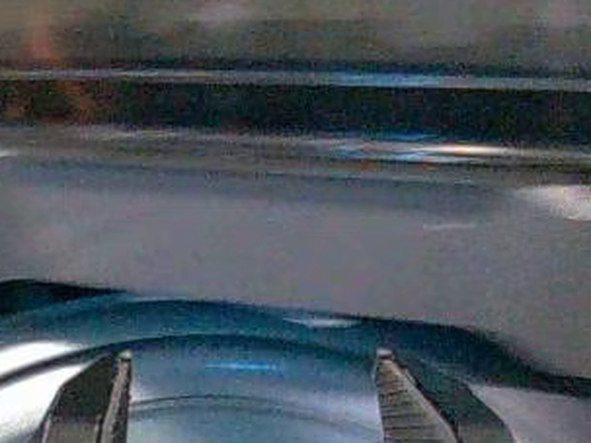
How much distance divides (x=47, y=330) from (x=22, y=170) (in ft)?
0.276

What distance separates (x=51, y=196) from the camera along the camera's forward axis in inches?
12.66

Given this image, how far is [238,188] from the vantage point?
0.988 feet

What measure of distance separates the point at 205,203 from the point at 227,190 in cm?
1.2

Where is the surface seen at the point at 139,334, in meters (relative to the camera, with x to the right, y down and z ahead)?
(-0.073, 0.053, 0.362)

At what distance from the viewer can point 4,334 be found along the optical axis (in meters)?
0.359

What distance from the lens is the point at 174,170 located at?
1.001 ft

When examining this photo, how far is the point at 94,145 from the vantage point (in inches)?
12.38

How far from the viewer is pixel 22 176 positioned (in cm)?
31.9

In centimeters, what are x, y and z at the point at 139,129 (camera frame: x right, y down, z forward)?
(-6.3, -3.7, 31.7)

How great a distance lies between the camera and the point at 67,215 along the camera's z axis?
12.80 inches

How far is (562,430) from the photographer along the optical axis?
0.308 metres

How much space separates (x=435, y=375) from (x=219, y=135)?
0.219 meters

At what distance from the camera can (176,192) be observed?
1.014ft

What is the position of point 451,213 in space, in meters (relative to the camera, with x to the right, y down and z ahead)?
(0.053, -0.002, 0.285)
